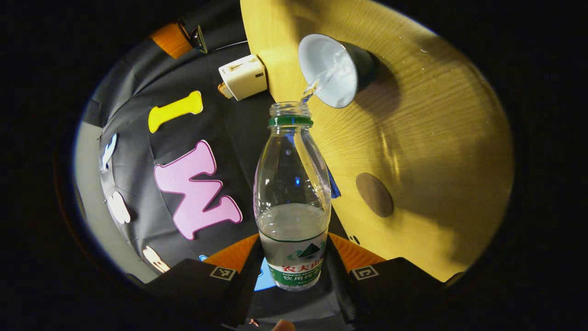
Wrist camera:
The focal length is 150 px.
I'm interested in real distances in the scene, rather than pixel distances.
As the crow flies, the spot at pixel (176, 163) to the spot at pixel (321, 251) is 613 millimeters.
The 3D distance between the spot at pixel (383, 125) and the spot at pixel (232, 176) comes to 496 millimeters.
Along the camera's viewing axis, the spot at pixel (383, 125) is 133 millimeters out.
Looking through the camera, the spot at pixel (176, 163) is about 446 millimeters away.
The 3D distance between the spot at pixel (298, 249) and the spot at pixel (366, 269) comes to 53 millimeters.
